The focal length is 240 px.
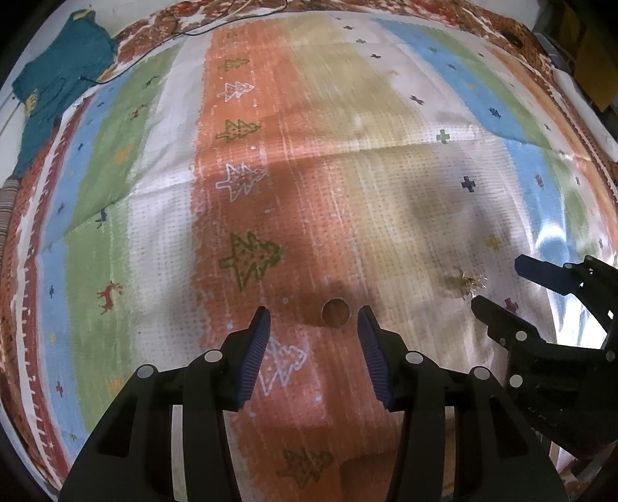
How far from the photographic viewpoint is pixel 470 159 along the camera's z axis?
0.178 meters

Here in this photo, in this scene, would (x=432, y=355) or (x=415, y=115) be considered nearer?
(x=432, y=355)

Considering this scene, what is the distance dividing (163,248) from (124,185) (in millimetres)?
99

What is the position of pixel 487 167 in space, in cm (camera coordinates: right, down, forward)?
(17.2, -8.7, 17.6)

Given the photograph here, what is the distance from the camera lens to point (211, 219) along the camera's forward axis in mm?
160

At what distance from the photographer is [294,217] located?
0.162 meters

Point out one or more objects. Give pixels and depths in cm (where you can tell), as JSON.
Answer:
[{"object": "teal garment", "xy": [58, 77]}, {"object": "small round ring", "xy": [336, 313]}, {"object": "black cable", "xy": [146, 53]}, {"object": "striped blanket", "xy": [386, 192], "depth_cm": 16.9}]

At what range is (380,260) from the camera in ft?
0.510

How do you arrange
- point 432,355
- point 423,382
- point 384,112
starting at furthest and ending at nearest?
point 384,112 → point 432,355 → point 423,382

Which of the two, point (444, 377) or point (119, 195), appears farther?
point (119, 195)

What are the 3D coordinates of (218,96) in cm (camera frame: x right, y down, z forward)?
(-10.5, -17.4, 20.3)

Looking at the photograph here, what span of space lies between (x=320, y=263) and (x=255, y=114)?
157 mm

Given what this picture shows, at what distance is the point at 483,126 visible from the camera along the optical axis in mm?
196

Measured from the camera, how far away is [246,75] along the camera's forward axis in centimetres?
21.3

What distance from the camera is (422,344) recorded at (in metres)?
0.140

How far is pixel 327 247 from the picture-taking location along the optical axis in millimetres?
157

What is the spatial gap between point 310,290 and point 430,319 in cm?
8.5

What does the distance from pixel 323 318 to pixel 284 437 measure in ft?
0.278
